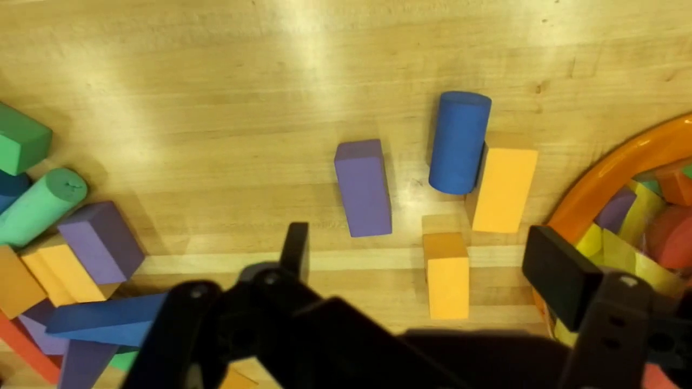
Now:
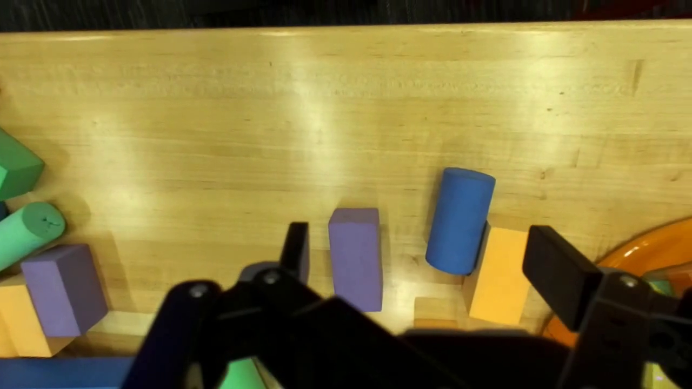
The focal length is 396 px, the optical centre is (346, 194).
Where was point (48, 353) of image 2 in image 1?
[102, 297]
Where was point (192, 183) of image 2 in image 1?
[197, 134]
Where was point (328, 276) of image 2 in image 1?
[340, 206]
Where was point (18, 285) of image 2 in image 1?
[60, 245]
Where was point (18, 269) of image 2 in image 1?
[55, 230]
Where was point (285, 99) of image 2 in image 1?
[274, 39]
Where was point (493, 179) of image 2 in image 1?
[489, 100]
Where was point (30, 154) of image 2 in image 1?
[35, 123]
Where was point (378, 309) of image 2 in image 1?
[389, 231]
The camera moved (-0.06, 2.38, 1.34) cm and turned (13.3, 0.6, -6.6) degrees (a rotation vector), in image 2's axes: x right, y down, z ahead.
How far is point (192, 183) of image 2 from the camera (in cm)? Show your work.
In image 1: (197, 134)
Lens distortion: small
Corrected for the turn = (197, 134) rotated by (-13.3, -0.6, 6.6) degrees = (197, 209)
Parallax in y = 209 - 183 = 26 px
Pixels from centre = 209 - 194 = 15 px
Depth = (focal length * move down - pixels from centre * move ahead) / parallax = (396 * 2.38 - 15 * 1.34) / 26 = (942.48 - 20.1) / 26 = 922.38 / 26 = 35.5 cm
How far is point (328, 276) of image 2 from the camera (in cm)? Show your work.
In image 1: (340, 206)
Lens distortion: small
Corrected for the turn = (340, 206) rotated by (-13.3, -0.6, 6.6) degrees = (329, 299)
Parallax in y = 299 - 276 = 23 px
Pixels from centre = 299 - 194 = 105 px
Depth = (focal length * move down - pixels from centre * move ahead) / parallax = (396 * 2.38 - 105 * 1.34) / 23 = (942.48 - 140.7) / 23 = 801.78 / 23 = 34.9 cm
